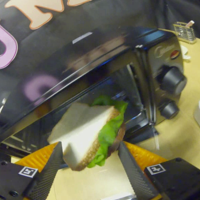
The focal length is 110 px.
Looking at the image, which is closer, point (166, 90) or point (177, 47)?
point (177, 47)

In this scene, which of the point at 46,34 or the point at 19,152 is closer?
the point at 19,152

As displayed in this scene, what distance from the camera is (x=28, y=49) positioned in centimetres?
40.5

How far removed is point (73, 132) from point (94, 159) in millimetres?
55

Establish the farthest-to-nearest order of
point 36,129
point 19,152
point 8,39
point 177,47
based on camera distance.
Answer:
1. point 8,39
2. point 36,129
3. point 19,152
4. point 177,47

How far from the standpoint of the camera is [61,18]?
34.4cm

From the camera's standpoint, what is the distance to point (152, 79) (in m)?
0.11

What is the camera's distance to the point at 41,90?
109mm

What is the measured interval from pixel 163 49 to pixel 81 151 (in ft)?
0.52

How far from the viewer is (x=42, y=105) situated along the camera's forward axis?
3.65 inches

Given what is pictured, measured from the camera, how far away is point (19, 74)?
0.48 metres

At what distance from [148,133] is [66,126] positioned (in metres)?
0.16

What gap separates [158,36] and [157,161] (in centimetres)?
13.9

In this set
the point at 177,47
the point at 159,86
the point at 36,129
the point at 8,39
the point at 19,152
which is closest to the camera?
the point at 177,47

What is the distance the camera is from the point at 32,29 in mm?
334

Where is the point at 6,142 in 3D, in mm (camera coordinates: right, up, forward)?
(-160, -87, 129)

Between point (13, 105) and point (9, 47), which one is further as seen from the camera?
point (9, 47)

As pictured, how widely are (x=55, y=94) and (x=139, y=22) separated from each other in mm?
633

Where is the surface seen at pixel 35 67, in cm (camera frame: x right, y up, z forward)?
(-33.2, 19.6, 48.9)

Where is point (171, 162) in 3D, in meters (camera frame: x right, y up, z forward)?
(0.063, -0.061, 0.067)

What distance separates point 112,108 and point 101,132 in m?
0.04

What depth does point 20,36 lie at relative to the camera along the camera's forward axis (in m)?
0.34

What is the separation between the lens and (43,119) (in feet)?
0.93
